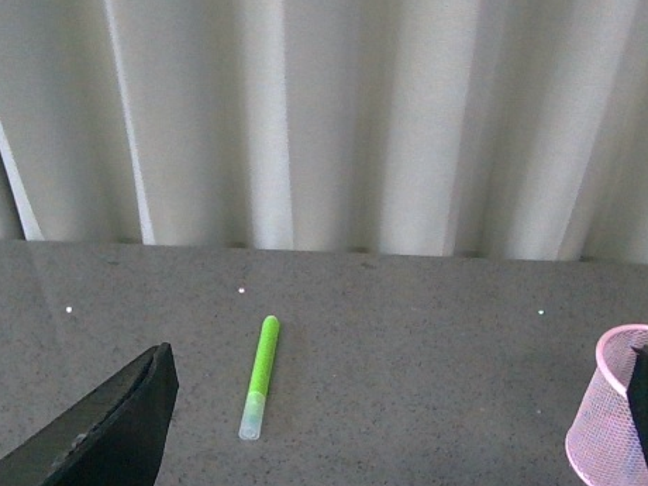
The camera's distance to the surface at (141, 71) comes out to 54.8 centimetres.
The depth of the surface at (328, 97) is 56.4 centimetres.
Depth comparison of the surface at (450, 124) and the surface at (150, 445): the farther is the surface at (450, 124).
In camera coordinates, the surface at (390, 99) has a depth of 57.8 centimetres.
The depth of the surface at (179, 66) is 56.2 centimetres.
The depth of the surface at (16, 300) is 56.9 centimetres.
